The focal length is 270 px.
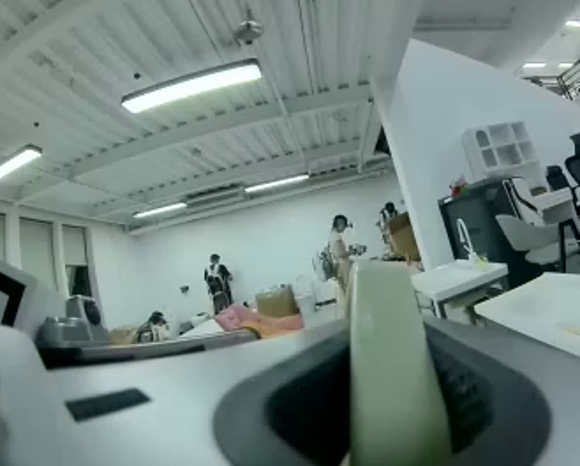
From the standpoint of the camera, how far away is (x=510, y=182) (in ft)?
5.255

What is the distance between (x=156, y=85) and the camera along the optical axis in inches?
78.47

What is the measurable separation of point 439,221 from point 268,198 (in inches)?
156.91

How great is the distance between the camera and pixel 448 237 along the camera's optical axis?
2.139m

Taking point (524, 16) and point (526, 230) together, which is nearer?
point (526, 230)

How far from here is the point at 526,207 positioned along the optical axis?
1.568 meters

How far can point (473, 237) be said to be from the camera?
178.4 centimetres

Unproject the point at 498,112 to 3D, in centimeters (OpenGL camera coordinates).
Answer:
(296.9, 176.9, -283.0)

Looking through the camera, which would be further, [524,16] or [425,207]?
[524,16]

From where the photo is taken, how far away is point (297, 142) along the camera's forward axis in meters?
3.975

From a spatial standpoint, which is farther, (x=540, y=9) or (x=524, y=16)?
(x=524, y=16)

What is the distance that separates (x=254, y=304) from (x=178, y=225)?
2.349m

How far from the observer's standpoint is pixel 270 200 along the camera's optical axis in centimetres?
569.6

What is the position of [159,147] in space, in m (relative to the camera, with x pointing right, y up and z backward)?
(-1.623, 0.958, -3.240)

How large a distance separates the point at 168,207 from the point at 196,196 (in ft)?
1.970

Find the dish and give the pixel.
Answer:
[394,405]

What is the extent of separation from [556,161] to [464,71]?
2106 mm

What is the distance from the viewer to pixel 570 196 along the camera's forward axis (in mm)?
2105
